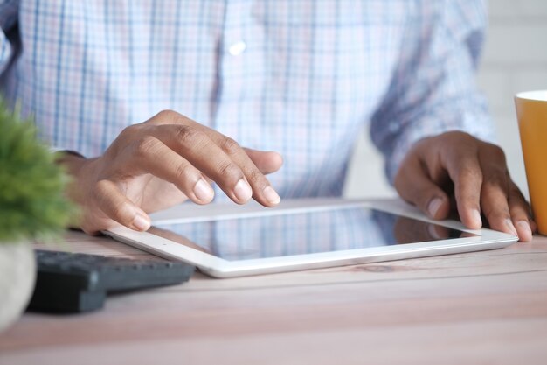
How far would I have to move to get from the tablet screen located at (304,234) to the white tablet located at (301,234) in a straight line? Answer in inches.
0.1 inches.
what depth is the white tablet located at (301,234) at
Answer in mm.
827 millimeters.
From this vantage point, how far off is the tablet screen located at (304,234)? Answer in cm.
82.6 centimeters.
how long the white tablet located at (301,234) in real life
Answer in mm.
276 millimeters.
